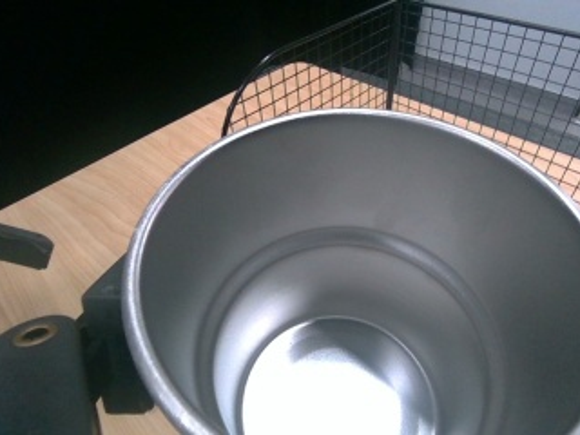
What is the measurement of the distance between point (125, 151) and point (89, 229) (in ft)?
0.43

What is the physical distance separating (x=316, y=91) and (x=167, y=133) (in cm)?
21.9

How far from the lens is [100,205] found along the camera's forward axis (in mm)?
429

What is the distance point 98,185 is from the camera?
45.3cm

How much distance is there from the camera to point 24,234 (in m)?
0.28

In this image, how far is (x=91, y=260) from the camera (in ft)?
1.23

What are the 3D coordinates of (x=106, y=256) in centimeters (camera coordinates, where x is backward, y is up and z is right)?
(-37.6, -3.6, -17.0)

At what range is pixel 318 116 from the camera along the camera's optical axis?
9.0 centimetres

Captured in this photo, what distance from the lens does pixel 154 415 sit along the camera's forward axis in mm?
268

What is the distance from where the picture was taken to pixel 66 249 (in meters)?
0.39

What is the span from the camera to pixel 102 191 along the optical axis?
1.462 ft

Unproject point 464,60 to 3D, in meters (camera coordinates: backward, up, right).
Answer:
(-1.790, 0.735, 0.820)

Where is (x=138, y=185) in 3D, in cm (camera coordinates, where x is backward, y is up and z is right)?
(-44.6, 3.5, -16.7)

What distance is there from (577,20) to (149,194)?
74.91 inches

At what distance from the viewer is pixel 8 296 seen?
1.162ft
